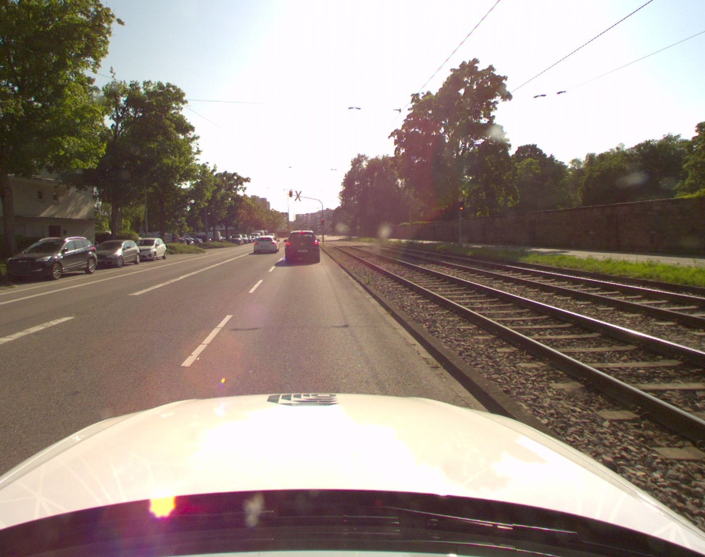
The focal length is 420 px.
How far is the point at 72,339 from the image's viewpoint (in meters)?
5.73

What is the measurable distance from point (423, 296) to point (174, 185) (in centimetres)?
3247

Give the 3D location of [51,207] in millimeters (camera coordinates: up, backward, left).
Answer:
(5427, -30294, 24070)

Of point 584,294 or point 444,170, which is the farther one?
point 444,170

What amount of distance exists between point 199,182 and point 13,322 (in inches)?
1314

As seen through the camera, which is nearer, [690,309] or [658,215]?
[690,309]

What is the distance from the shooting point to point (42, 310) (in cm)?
812

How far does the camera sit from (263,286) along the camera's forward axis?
11520 mm

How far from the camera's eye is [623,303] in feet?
28.5

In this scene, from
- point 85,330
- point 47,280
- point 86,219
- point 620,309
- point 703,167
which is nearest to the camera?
point 85,330

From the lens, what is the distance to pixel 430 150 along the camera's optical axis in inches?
1532

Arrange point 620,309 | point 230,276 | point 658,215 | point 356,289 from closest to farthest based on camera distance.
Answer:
1. point 620,309
2. point 356,289
3. point 230,276
4. point 658,215

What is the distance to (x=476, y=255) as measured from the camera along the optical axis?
2148cm

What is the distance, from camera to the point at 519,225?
29.7 meters

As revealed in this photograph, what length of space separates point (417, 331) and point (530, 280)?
21.6 feet

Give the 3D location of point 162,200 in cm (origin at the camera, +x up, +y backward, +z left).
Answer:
(699, -3637, 1759)

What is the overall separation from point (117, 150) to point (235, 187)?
137 ft

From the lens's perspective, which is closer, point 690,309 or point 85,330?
point 85,330

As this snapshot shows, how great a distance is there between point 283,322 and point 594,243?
66.5 ft

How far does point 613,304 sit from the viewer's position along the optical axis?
888 cm

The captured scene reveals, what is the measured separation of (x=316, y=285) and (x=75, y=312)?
6.11 m

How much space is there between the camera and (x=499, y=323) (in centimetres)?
756

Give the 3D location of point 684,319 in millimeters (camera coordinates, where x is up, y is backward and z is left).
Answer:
(-571, -7465, -5057)
